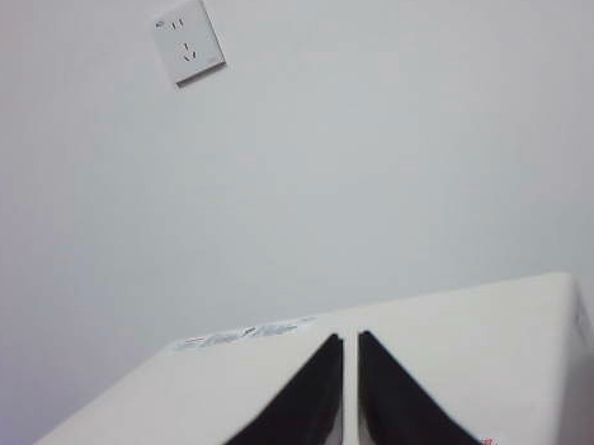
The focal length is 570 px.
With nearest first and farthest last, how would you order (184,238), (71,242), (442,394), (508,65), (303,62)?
(442,394)
(508,65)
(303,62)
(184,238)
(71,242)

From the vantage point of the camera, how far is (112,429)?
39.8 cm

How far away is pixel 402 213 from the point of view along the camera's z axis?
0.687 m

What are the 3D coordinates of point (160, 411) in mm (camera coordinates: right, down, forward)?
(-90, 126, 395)

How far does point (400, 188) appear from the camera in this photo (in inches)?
26.79

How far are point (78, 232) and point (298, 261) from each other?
353 mm

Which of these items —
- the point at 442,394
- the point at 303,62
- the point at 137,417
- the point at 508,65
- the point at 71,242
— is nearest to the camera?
the point at 442,394

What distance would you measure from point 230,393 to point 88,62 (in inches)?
23.22

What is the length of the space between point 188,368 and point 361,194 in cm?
32.6

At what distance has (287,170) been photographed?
0.733 m

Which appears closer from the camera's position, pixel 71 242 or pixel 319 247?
pixel 319 247

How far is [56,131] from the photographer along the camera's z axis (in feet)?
2.814

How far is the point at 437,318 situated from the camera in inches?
14.58

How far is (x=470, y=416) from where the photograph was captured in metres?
0.249

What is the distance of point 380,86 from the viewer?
658 millimetres

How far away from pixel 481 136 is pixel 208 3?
371 mm

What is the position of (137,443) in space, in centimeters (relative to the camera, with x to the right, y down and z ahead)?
(-9.5, 13.3, 35.8)

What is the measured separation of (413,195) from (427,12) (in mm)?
208

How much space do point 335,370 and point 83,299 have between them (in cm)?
88.6

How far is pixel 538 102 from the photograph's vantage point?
591mm

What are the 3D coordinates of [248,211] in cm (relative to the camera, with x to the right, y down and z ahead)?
(-6.5, -1.5, 77.2)

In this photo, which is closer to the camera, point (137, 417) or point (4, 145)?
point (137, 417)

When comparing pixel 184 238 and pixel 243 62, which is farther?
pixel 184 238
